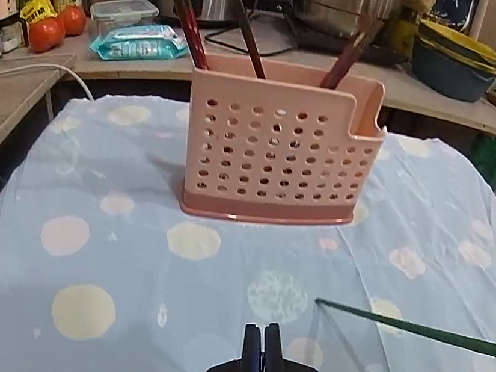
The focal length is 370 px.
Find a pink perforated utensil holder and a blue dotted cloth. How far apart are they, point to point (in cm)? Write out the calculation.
Pink perforated utensil holder: pixel (283, 150), depth ≈ 31.9 cm
Blue dotted cloth: pixel (92, 304), depth ≈ 26.7 cm
Difference in the image plane ≈ 20.0 cm
Depth difference = 31.9 − 26.7 = 5.2 cm
Straight-line distance = √(difference in the image plane² + depth difference²) = √(20.0² + 5.2²) = 20.7 cm
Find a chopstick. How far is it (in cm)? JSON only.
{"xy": [249, 38], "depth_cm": 26.0}
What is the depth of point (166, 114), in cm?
49.0
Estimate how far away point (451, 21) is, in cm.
91.6
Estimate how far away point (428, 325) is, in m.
0.310
